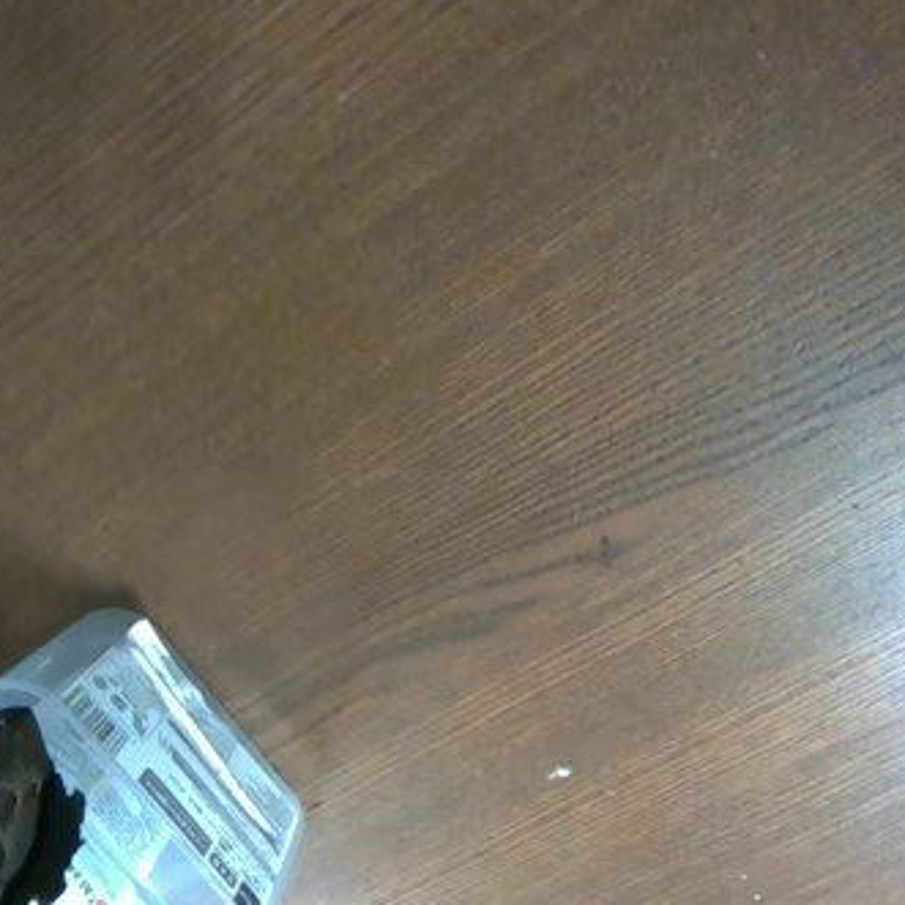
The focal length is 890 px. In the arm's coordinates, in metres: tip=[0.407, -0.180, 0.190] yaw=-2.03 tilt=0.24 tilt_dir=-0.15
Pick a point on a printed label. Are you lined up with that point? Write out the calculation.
Printed label: pixel (170, 764)
Where the gripper would land: (525, 420)
Gap right in the picture ≈ -0.106 m
Gap up in the picture ≈ -0.101 m
Picture right, in the arm's axes = (cos(yaw), sin(yaw)) = (cos(-2.03), sin(-2.03)) = (-0.443, -0.896)
Picture up, in the arm's axes = (-sin(yaw), cos(yaw)) = (0.896, -0.443)
Move = gap right × picture right + gap up × picture up = -0.106 × (-0.443, -0.896) + (-0.101) × (0.896, -0.443) = (-0.044, 0.140) m
Goal = tip + move = (0.407, -0.180) + (-0.044, 0.140) = (0.363, -0.040) m
Distance to move = √((-0.044)² + 0.140²) = 0.147 m
Lined up (within 0.02 m)? 0.147 ≥ 0.02, so no
